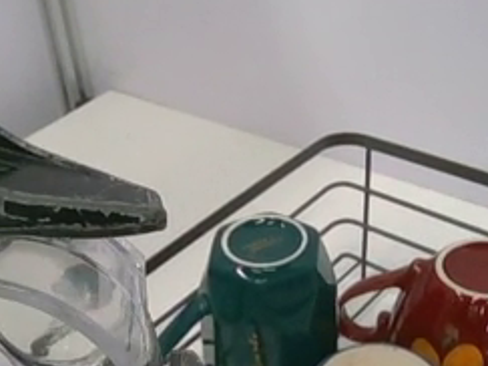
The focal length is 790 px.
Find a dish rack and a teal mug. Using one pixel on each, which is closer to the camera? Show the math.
Dish rack: at (384, 202), depth ≈ 67.3 cm
Teal mug: at (264, 306), depth ≈ 41.8 cm
Depths: 41.8 < 67.3
Closer: teal mug
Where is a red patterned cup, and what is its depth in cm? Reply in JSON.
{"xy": [482, 308], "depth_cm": 41.8}
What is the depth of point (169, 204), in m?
0.71
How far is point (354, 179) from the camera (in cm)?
70.5
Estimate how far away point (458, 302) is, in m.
0.42
